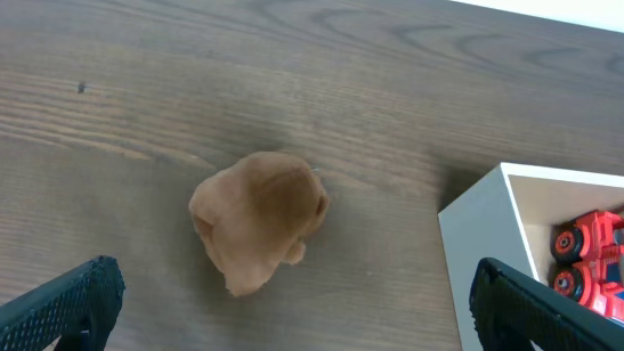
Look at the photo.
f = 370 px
**Question:** what's the camera-frame offset from the red toy truck near x=604, y=277 to the plush toy near x=259, y=204 (left/right, up/down, forward/back)?
**Answer:** left: 284mm, up: 70mm, back: 50mm

**Question:** With the gripper fingers opening to 70mm, is the plush toy too wide to fit between them? Yes or no?
**Answer:** yes

